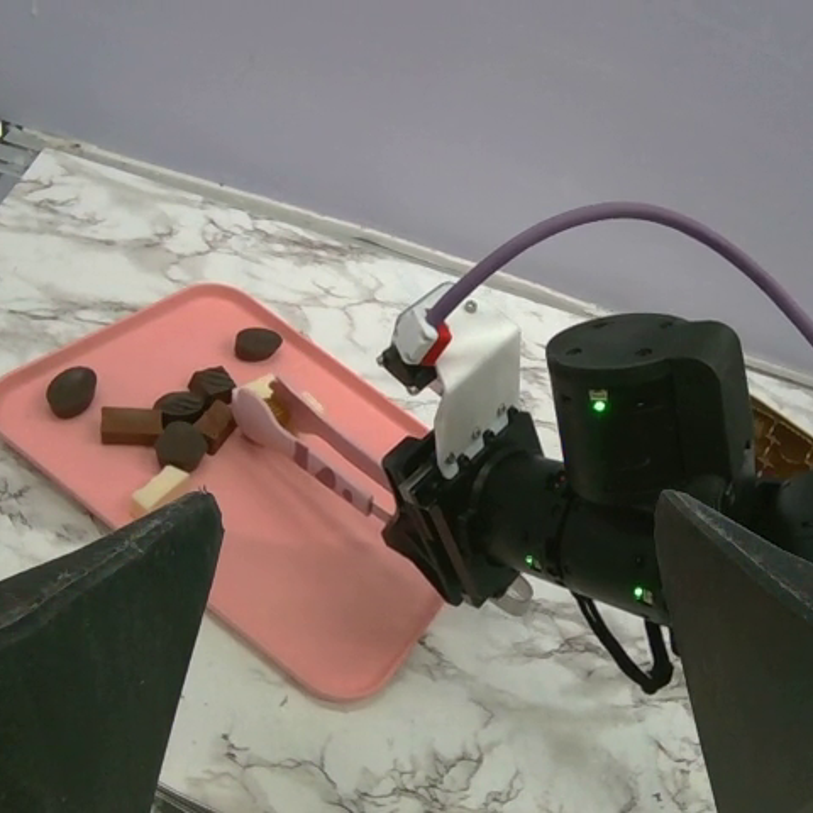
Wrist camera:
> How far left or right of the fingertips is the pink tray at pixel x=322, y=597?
Left by 8.4cm.
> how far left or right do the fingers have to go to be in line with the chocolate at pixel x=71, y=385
Left by 24.4cm.
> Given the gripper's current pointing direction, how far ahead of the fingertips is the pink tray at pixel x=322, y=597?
About 12.6cm.
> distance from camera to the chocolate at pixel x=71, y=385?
About 46.3cm.
